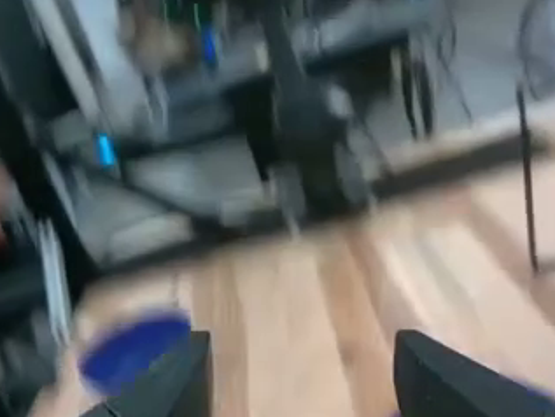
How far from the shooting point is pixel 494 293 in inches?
21.16

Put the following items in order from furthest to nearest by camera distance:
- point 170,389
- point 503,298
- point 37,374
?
point 37,374 → point 503,298 → point 170,389

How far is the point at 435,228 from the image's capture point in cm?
68.3

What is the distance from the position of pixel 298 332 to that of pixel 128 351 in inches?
7.36

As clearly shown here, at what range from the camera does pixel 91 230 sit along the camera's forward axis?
0.831 m

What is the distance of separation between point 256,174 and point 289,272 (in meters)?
0.446

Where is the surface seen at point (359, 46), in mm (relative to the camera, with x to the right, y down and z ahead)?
(173, -343, 1251)

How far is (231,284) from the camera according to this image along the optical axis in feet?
2.313

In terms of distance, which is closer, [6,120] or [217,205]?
[6,120]

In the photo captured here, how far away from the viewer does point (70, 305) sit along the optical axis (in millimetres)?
772

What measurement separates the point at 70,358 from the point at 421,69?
1.285 metres

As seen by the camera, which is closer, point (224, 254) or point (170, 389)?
point (170, 389)

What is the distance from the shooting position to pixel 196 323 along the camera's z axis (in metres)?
0.646

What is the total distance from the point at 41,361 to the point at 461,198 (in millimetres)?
559

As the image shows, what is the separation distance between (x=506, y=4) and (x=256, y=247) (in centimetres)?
367.9

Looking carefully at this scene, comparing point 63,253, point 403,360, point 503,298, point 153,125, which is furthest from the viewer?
point 153,125

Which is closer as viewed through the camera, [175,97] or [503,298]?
[503,298]

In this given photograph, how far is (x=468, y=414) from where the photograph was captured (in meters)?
0.076

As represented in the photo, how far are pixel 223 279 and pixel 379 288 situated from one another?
214 millimetres

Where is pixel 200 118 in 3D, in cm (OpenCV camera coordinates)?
(-17.5, -20.1, 128.9)

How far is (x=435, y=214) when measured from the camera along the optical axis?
71.6cm

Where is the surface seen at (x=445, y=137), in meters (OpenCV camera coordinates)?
(0.259, -0.108, 0.906)

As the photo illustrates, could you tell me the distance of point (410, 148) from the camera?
2.938ft
